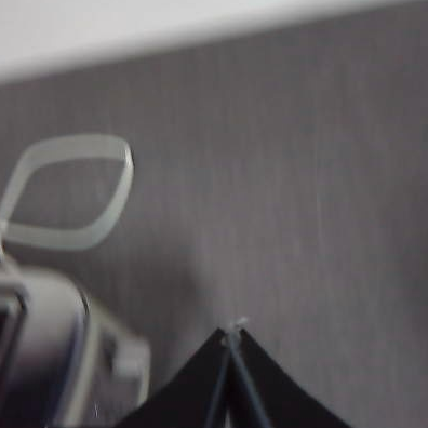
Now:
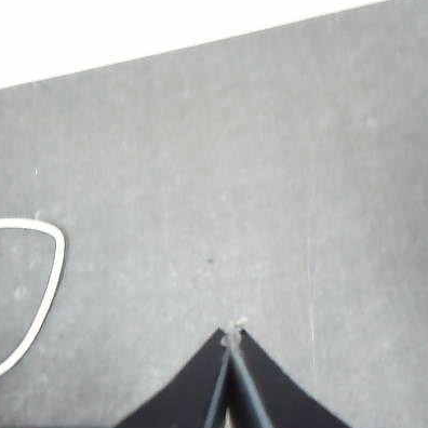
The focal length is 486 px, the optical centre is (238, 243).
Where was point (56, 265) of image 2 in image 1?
[124, 173]
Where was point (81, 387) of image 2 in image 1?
[148, 252]
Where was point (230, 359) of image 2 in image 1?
on the gripper
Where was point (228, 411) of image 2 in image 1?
on the gripper
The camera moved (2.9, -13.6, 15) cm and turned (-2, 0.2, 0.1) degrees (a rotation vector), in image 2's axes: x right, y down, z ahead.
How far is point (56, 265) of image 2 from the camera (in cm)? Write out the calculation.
In image 1: (124, 173)
Lens distortion: small
Without the rotation = (124, 173) rotated by (2, -0.2, -0.1) degrees = (121, 156)
Disparity in y = 156 - 265 = -109 px
Pixels from centre = 156 - 243 = -87 px
Depth = (focal length × move down - pixels from centre × move ahead) / disparity = (486 × (-13.6) - (-87) × 15) / (-109) = (-6609.6 - (-1305)) / (-109) = -5304.6 / (-109) = 48.7 cm
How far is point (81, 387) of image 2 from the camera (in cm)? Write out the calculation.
In image 1: (148, 252)
Lens distortion: small
Without the rotation = (148, 252) rotated by (2, -0.2, -0.1) degrees = (146, 235)
Disparity in y = 235 - 387 = -152 px
Pixels from centre = 235 - 243 = -8 px
Depth = (focal length × move down - pixels from centre × move ahead) / disparity = (486 × (-13.6) - (-8) × 15) / (-152) = (-6609.6 - (-120)) / (-152) = -6489.6 / (-152) = 42.7 cm
